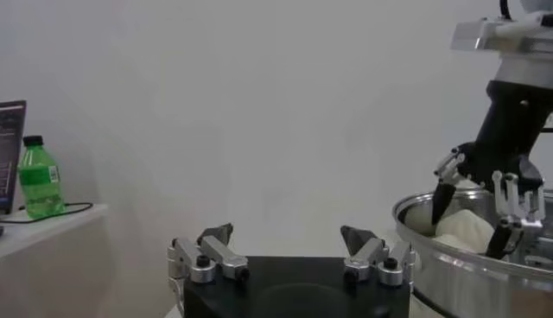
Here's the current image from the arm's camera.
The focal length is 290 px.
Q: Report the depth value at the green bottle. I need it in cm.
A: 57.1 centimeters
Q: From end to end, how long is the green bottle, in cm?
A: 16.6 centimeters
